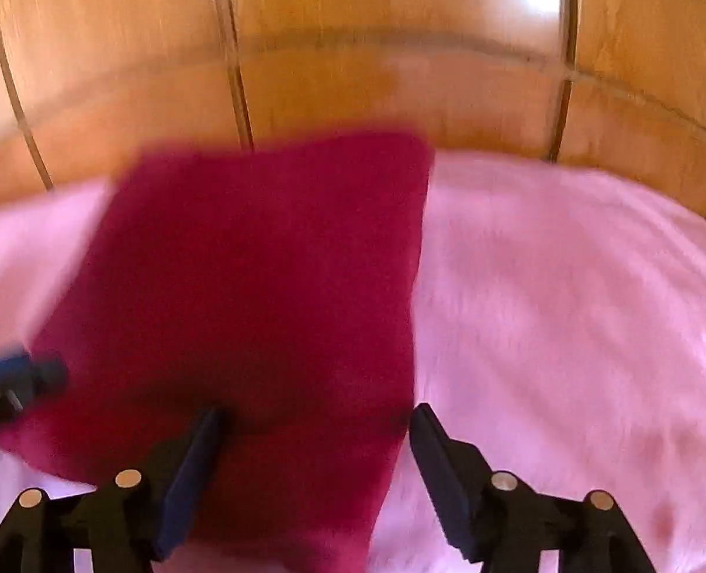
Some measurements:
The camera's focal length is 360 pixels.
Input: Quick one: point x=193, y=130 nearer the lens than point x=311, y=572?
Output: no
Input: What distance separates point x=208, y=535 from point x=346, y=556?
Output: 4.7 cm
Input: From the camera, how far is point x=346, y=556?
Output: 9.3 cm
Input: I need to know which of point x=598, y=318 and point x=208, y=535 is farther from the camera.
Output: point x=598, y=318
Input: Find out if point x=139, y=34 is farther than 13 cm from the camera
Output: yes
Input: Along the viewing direction, how far away is point x=123, y=311?
Output: 16.0 cm
Input: Determine the distance from point x=311, y=572 to point x=139, y=34.
Output: 50.2 cm
Input: Give the 3D distance separating point x=123, y=311 and point x=193, y=130.
Output: 31.3 cm
